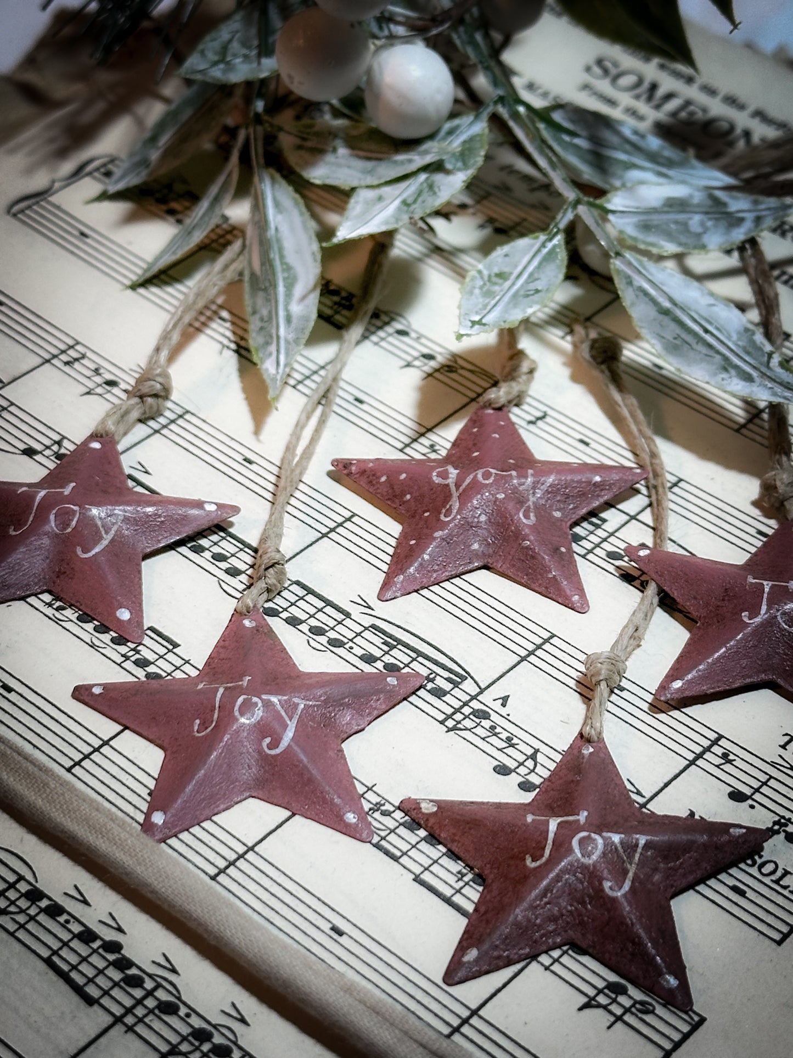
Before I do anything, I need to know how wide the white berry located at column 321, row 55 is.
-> 1.6 cm
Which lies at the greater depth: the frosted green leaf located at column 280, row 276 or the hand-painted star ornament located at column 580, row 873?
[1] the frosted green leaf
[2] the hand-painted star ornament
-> 1
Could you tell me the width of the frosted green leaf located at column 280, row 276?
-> 1.3 cm
